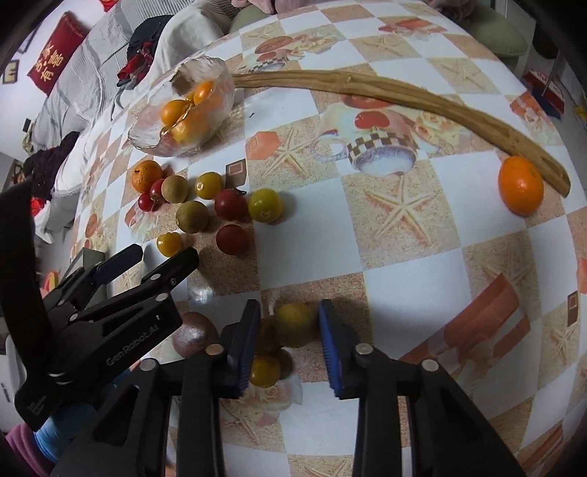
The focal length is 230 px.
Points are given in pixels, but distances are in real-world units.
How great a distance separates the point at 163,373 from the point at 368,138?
0.591 ft

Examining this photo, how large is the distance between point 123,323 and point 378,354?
0.380 ft

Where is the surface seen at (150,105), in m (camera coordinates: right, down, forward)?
(-0.163, -0.172, 0.188)

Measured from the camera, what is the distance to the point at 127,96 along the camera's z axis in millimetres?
587

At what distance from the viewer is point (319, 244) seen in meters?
0.138

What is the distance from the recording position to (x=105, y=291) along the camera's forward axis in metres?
0.216

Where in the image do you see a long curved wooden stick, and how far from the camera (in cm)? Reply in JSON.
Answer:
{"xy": [404, 99], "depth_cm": 12.6}

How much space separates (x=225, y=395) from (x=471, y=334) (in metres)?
0.135

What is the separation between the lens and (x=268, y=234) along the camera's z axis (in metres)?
0.151

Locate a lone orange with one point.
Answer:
(520, 185)

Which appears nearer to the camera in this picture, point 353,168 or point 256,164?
point 353,168

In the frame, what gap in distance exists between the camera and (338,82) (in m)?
0.148

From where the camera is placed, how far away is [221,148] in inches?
7.26

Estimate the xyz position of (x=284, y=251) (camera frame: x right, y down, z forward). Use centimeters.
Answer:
(-0.2, 0.1, 14.5)

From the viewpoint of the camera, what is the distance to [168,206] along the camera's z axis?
0.639ft

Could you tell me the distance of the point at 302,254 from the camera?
0.461 feet

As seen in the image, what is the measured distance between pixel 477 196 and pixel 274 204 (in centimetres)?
13.7

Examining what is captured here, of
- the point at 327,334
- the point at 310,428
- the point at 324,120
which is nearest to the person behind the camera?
the point at 327,334

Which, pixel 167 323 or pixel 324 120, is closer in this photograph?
pixel 167 323

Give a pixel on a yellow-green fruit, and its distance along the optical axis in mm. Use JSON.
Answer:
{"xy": [295, 323], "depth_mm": 110}
